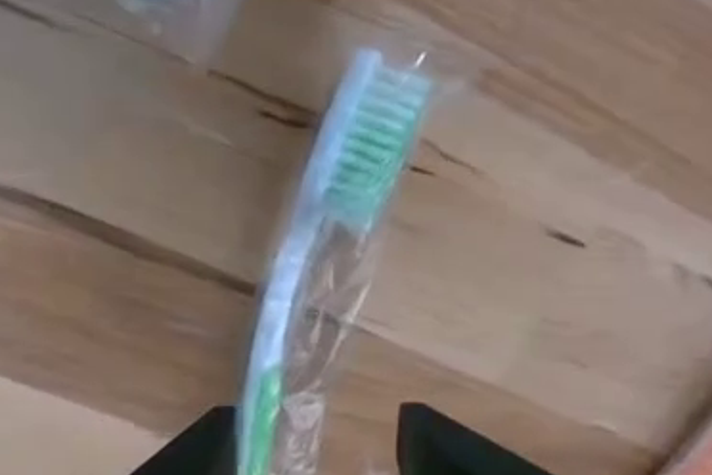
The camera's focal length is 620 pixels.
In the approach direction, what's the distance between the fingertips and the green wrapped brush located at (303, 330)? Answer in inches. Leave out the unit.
1.4
